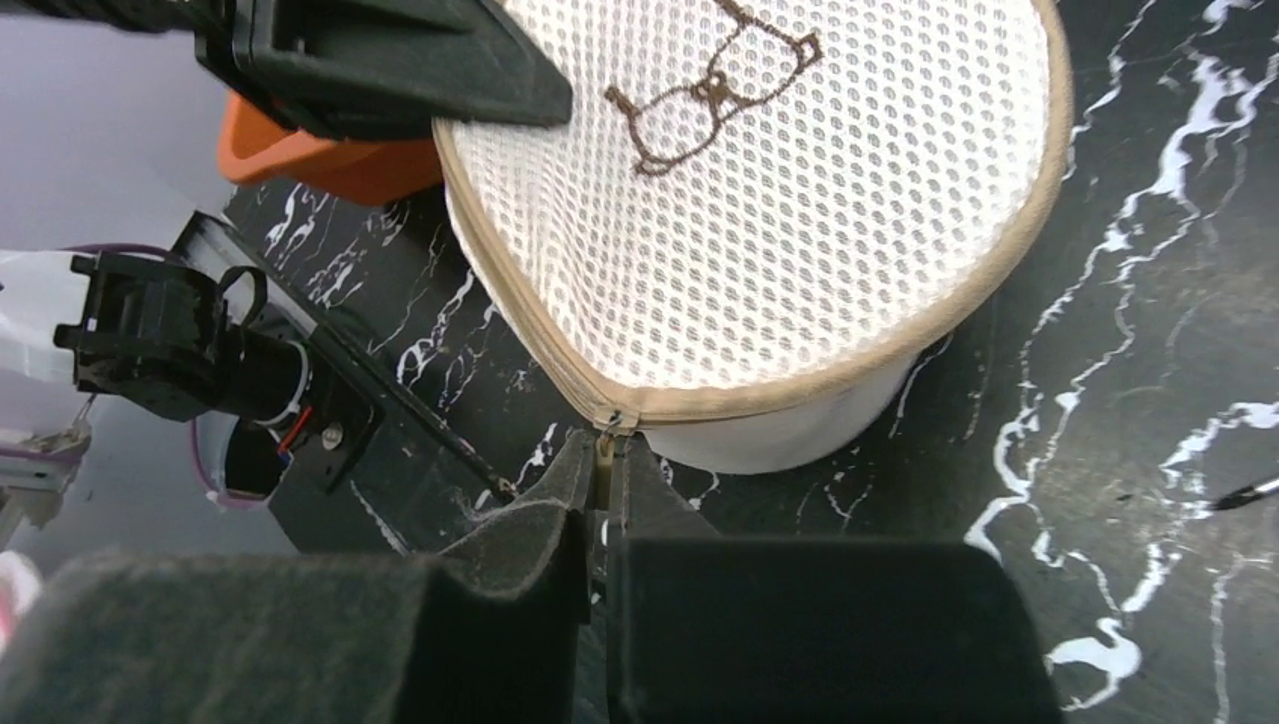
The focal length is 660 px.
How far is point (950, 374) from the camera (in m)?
0.276
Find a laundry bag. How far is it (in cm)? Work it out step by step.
Pixel: (735, 240)
Edges: (457, 236), (1035, 236)
Apparent size = 1035 - 457 = 578 px
Physical size ~ 13.5 cm
Distance from the camera = focal length * physical size / apparent size = 660 * 13.5 / 578 = 15.4 cm
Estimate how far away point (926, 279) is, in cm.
14.2
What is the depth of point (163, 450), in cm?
57.2
